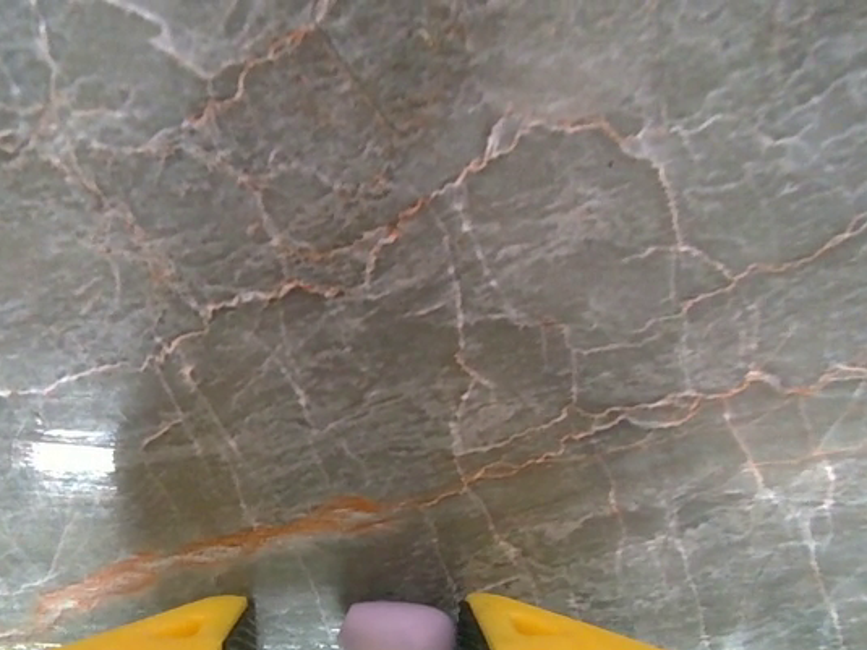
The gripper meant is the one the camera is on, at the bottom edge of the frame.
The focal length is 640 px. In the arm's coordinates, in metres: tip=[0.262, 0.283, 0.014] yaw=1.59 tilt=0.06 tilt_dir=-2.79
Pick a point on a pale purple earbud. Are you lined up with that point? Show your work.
Pale purple earbud: pixel (399, 647)
Spot straight below the gripper: (359, 622)
Offset right in the picture ≈ 0.005 m
Offset up in the picture ≈ 0.003 m
Picture right, in the arm's axes = (cos(yaw), sin(yaw)) = (cos(1.59), sin(1.59)) = (-0.019, 1.000)
Picture up, in the arm's axes = (-sin(yaw), cos(yaw)) = (-1.000, -0.019)
Move = offset right × picture right + offset up × picture up = 0.005 × (-0.019, 1.000) + 0.003 × (-1.000, -0.019) = (-0.003, 0.005) m
Target = tip + move = (0.262, 0.283) + (-0.003, 0.005) = (0.259, 0.288) m
Length of the move = √((-0.003)² + 0.005²) = 0.006 m
Lined up (within 0.02 m)? 0.006 < 0.02, so yes
